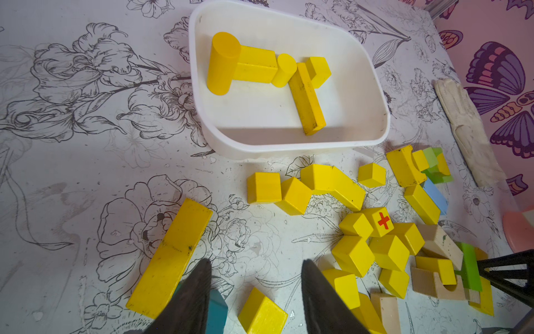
The long yellow bar located at 170,260 has a width of 30 mm.
Measured from the camera, the yellow cube located at 261,314 is 165 mm away.
By my estimate, the long yellow bar located at 170,260 is 164 mm from the camera.
The straight-line distance between the yellow cube located at 261,314 and the long yellow bar located at 170,260 is 92 mm.
